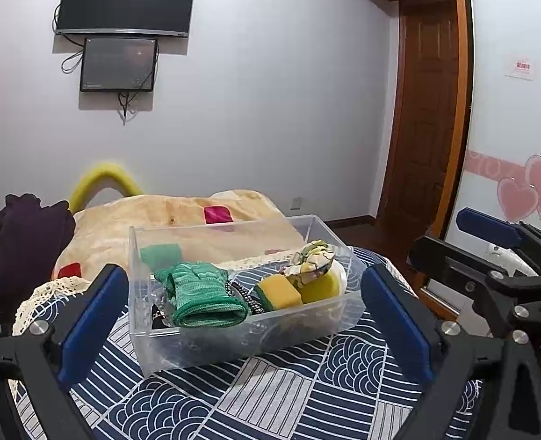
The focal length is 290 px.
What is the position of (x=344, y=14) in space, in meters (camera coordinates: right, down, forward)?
(0.603, -1.515, 1.711)

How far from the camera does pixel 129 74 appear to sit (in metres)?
1.187

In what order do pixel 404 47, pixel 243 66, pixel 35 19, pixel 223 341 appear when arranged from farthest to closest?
pixel 404 47
pixel 243 66
pixel 35 19
pixel 223 341

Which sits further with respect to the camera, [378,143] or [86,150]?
[378,143]

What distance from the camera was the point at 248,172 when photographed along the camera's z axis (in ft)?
5.994

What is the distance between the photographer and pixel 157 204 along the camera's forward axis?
81.0cm

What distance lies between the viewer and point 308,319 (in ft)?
0.905

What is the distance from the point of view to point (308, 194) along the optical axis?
2149 millimetres

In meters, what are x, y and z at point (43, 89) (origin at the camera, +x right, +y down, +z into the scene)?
(-1.171, -0.647, 1.028)

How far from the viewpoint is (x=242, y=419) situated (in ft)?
0.715

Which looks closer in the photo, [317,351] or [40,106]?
[317,351]

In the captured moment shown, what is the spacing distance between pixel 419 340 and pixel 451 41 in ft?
7.813

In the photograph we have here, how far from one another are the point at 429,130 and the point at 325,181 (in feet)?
3.054

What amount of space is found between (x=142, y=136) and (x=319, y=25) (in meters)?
1.410

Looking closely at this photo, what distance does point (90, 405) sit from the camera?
0.185 m

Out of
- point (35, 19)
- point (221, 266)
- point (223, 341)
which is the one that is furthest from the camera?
point (35, 19)

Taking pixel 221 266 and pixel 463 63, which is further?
pixel 463 63

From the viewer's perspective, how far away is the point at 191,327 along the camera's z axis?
0.214 m

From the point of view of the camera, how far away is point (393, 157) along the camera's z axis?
227.7cm

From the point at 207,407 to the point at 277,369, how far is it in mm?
83

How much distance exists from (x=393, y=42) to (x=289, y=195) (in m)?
1.658

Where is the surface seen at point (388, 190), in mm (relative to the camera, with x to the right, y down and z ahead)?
(1041, -234, 2367)

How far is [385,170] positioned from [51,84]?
2548mm
